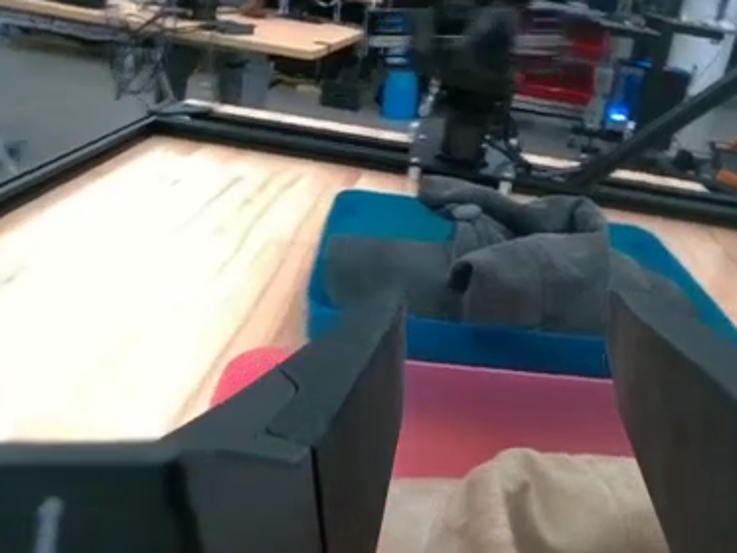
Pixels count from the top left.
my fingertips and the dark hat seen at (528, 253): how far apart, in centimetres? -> approximately 25.1 cm
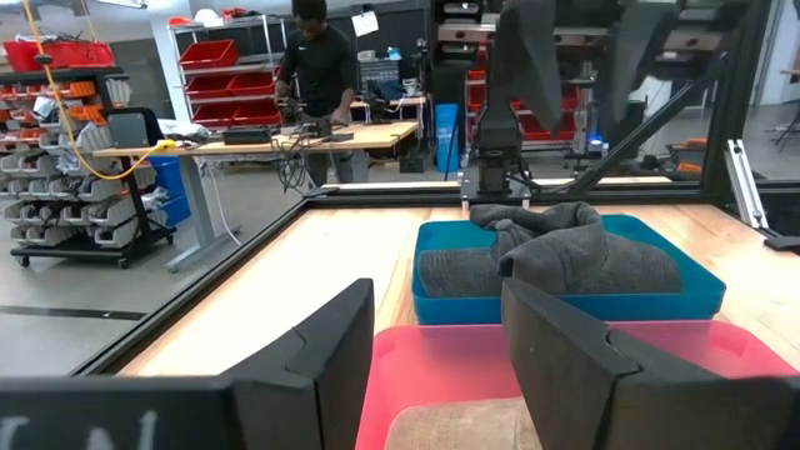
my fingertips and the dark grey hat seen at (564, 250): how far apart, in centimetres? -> approximately 26.2 cm
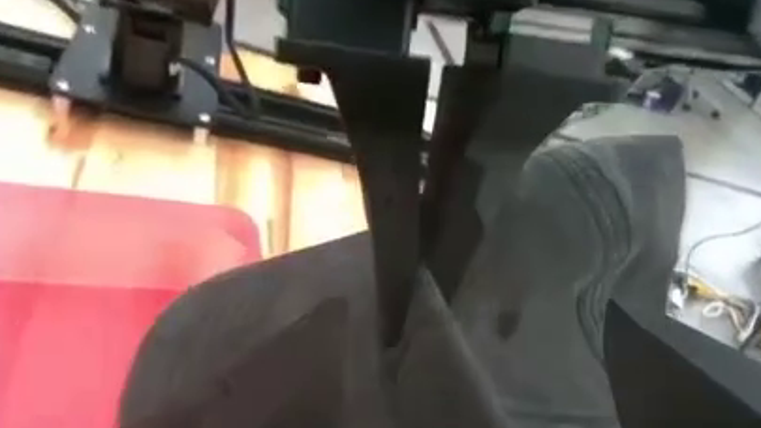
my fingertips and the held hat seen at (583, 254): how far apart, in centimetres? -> approximately 6.2 cm
